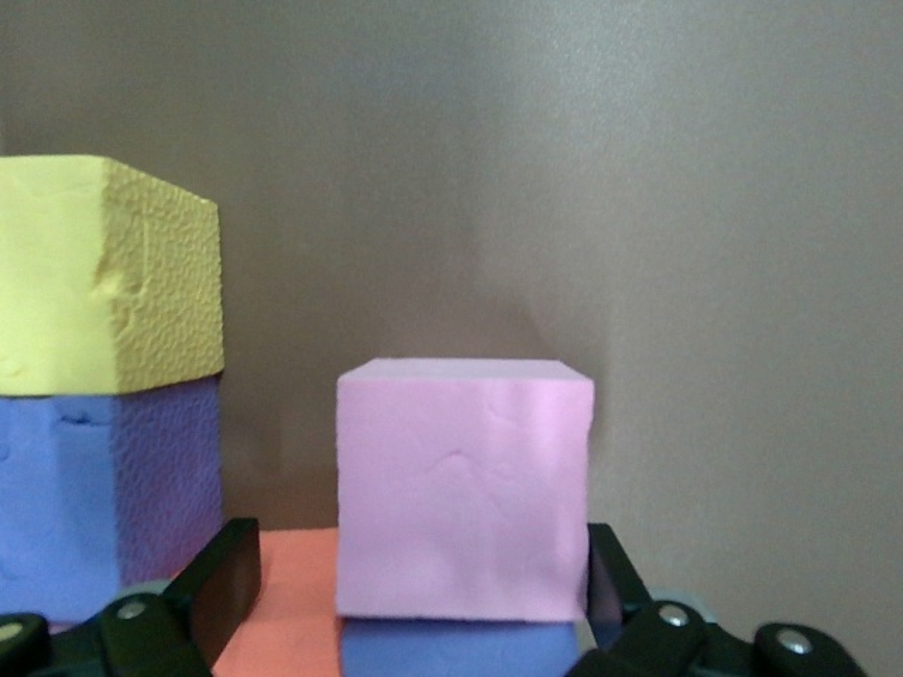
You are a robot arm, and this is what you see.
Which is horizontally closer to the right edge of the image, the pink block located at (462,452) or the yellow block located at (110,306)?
The pink block

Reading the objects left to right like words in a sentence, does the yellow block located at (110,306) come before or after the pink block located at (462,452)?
Before

